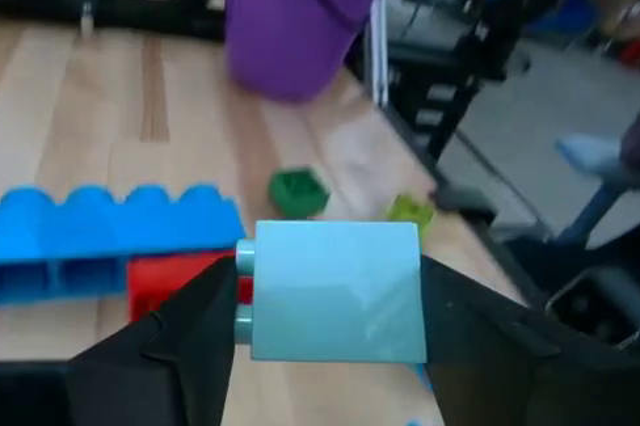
- If you numbered the long blue brick at 57,248 and the light teal block at 336,268 from left to right, which would get number 1: the long blue brick at 57,248 or the light teal block at 336,268?
- The long blue brick
- Scanning the photo from right to left, which object comes up first: the long blue brick at 57,248 or the light teal block at 336,268?
- The light teal block
